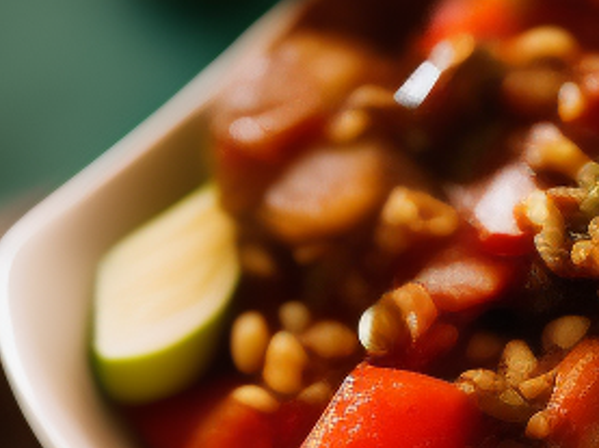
The width across the cucumber slice at pixel column 165, row 299 works out to 1.3 centimeters.
